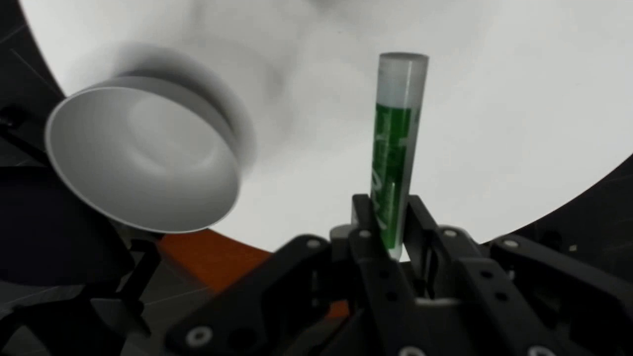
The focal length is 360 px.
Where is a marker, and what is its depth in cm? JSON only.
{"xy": [397, 128], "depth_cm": 12.7}
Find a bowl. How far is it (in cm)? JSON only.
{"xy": [143, 158], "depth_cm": 40.7}
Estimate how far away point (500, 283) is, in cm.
9.3
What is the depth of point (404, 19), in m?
0.302
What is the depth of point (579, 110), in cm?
35.3
